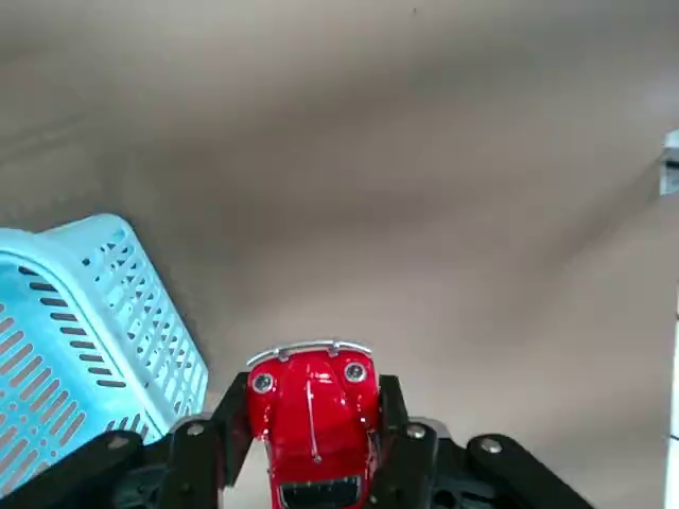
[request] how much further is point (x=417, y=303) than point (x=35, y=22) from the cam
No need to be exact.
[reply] 15 cm
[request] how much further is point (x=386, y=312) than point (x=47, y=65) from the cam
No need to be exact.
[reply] 13 cm
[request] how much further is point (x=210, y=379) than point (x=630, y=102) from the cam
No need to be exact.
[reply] 10 cm
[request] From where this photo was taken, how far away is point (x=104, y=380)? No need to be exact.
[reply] 52 cm
